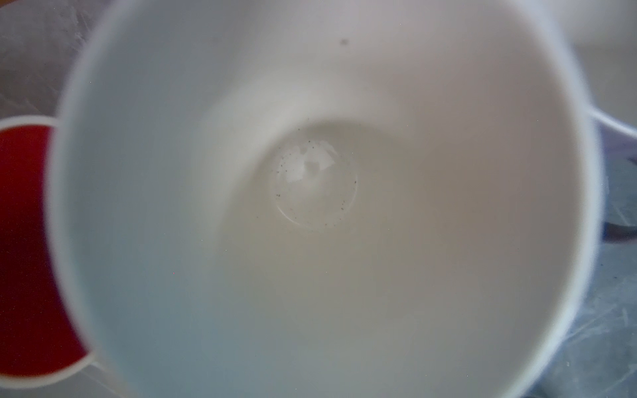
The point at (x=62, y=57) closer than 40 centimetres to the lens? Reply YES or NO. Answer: YES
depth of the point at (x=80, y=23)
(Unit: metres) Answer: It's roughly 0.176 metres from the lens.
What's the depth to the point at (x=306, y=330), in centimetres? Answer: Roughly 8.1 centimetres from the viewpoint.
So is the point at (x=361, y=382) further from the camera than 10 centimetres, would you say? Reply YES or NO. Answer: NO
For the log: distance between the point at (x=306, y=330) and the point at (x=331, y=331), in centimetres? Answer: Around 1.1 centimetres.
